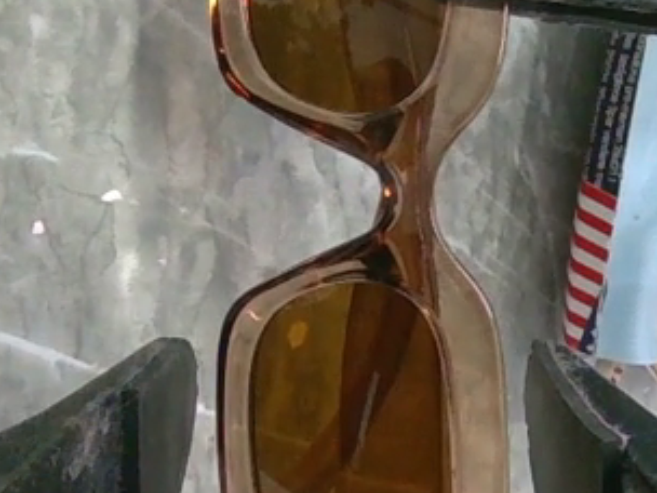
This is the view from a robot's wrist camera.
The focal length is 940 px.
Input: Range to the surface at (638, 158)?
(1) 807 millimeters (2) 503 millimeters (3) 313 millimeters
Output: 3
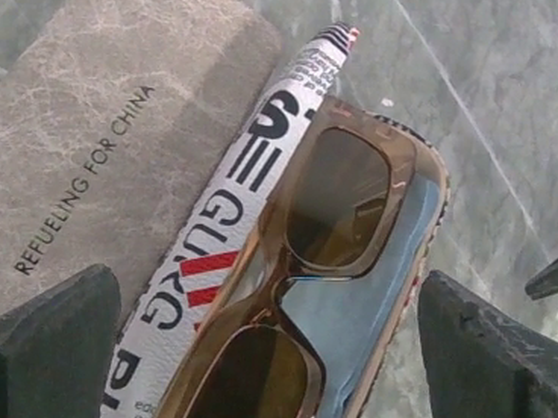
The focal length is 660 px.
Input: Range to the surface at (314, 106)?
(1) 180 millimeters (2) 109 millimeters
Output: 1
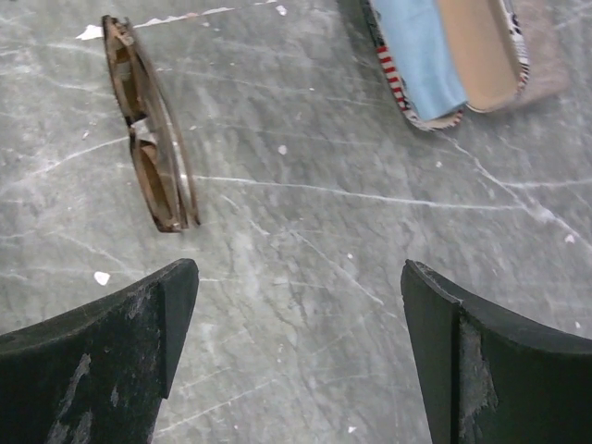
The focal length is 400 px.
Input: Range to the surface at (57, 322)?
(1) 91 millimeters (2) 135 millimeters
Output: 1
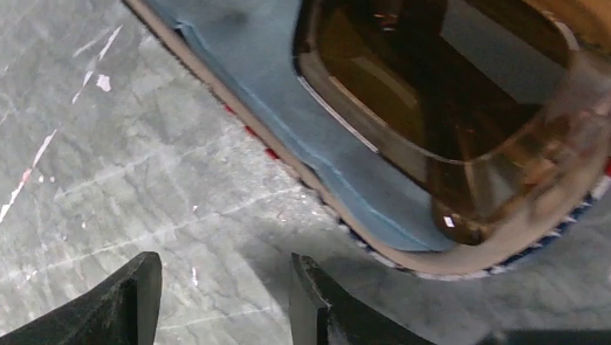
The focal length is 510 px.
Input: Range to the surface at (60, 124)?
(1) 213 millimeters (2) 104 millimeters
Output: 1
